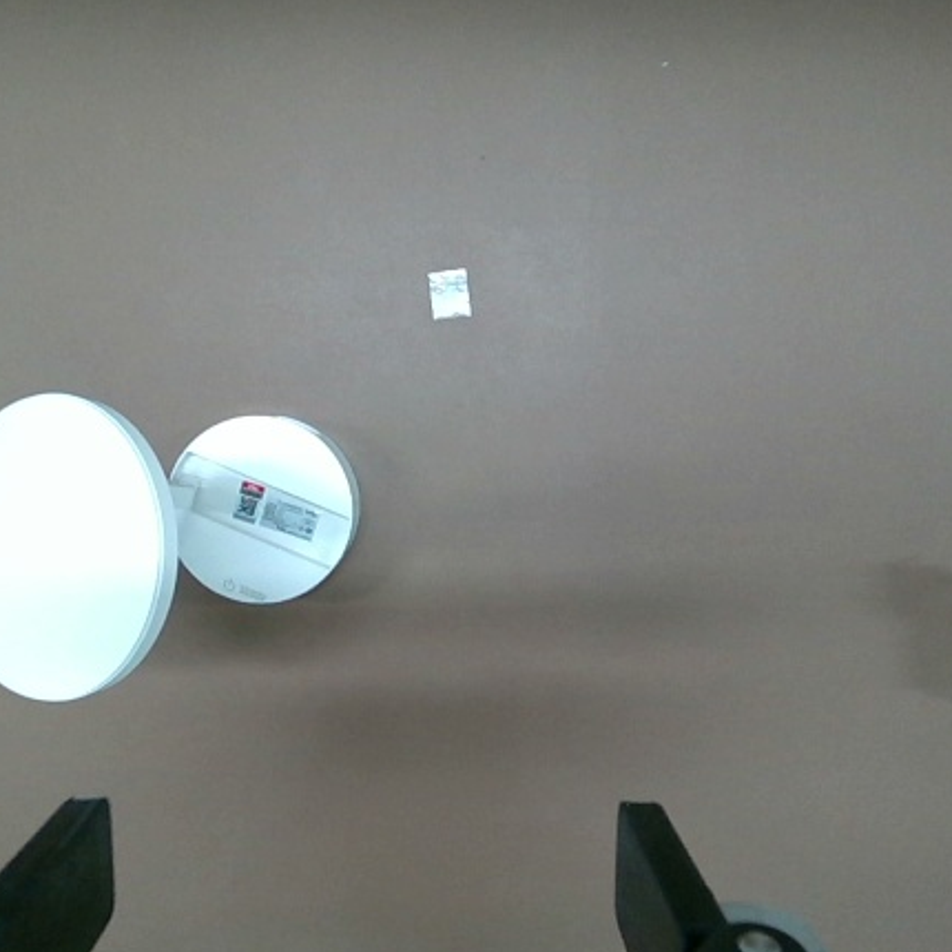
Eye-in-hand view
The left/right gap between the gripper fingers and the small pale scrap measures 3 cm to the right.
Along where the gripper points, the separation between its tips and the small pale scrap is 39 cm.
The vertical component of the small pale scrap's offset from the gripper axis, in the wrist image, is 16 cm up.
